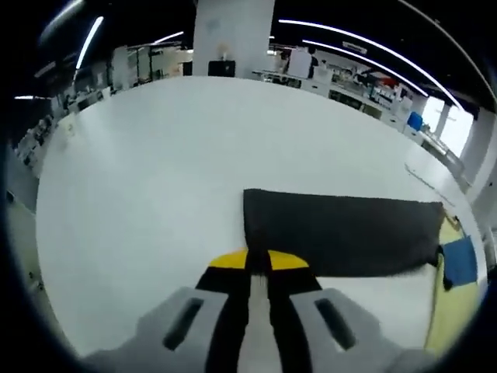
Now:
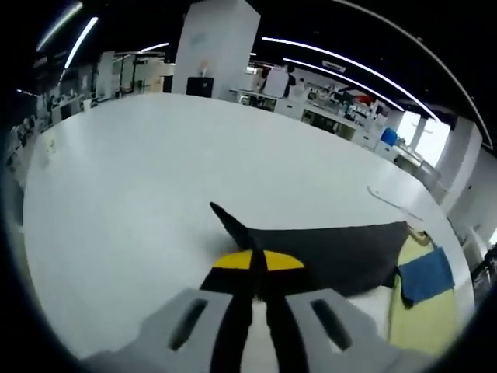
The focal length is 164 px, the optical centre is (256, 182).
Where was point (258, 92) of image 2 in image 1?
[282, 72]
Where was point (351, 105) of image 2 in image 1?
[375, 87]
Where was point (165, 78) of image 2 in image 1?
[184, 64]
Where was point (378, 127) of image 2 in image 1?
[404, 110]
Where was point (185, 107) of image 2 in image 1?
[208, 89]
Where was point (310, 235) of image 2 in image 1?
[361, 206]
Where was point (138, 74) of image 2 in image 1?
[155, 64]
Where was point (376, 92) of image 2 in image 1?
[399, 74]
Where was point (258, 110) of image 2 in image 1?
[285, 88]
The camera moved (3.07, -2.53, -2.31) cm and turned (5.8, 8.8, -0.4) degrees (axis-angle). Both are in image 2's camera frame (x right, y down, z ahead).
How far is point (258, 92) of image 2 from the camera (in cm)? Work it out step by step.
In image 1: (282, 72)
Lens distortion: too large to triangulate
Estimated depth ≈ 218.5 cm
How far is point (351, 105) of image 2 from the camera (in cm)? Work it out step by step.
In image 1: (375, 87)
Lens distortion: too large to triangulate
Estimated depth ≈ 478.2 cm
